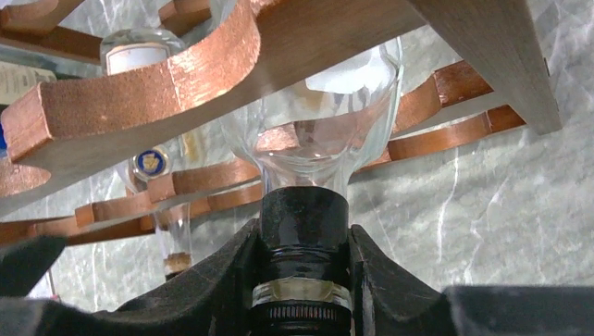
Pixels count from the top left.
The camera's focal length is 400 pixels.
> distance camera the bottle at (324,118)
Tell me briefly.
Measured from the camera, the bottle at (324,118) is 13.3 cm away.
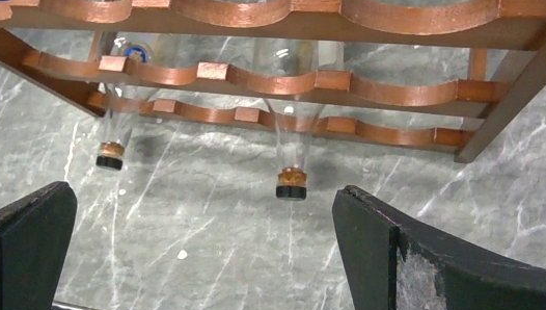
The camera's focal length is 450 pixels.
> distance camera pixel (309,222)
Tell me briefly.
Measured from the camera, pixel (309,222) is 46.7 cm away.
